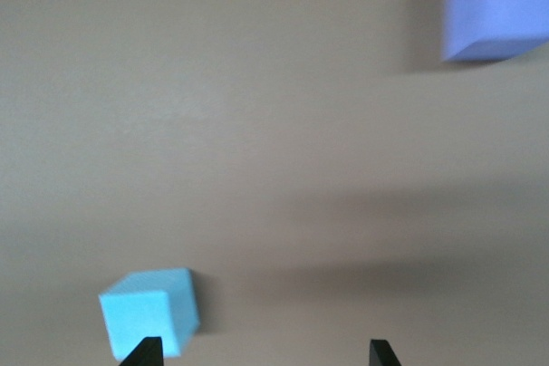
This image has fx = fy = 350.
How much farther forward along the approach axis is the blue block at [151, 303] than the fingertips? approximately 13.2 cm
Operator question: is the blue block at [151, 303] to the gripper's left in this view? yes
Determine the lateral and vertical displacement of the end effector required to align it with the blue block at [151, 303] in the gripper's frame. 10.7 cm left, 2.7 cm down
